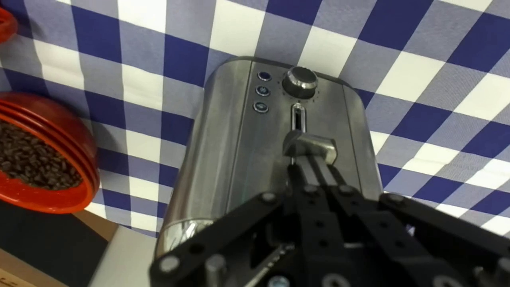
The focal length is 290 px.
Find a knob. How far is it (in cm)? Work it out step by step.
Location: (301, 81)
Edge pixels: (284, 77), (316, 87)
Apparent size = sqrt((316 - 284)^2 + (87 - 77)^2) = 34 px
Physical size: about 2.7 cm
Depth = focal length * physical size / apparent size = 290 * 2.7 / 34 = 23.0 cm
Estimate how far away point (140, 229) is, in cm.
49.7
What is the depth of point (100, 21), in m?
0.260
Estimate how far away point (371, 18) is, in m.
0.237
